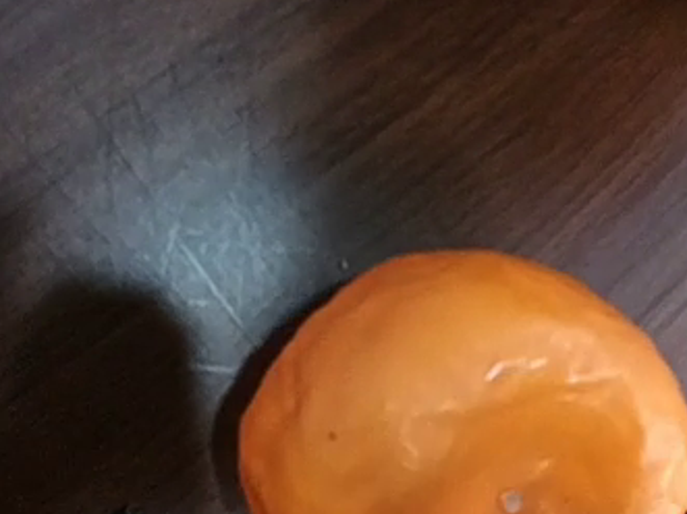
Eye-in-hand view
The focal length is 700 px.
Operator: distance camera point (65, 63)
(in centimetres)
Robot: 13.8cm
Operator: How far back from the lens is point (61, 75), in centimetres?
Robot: 13.7cm
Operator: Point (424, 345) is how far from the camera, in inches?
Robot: 4.1in
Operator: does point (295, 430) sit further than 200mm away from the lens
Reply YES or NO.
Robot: NO
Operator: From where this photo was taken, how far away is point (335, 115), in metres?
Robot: 0.152m
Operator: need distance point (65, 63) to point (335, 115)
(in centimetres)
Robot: 6.1cm
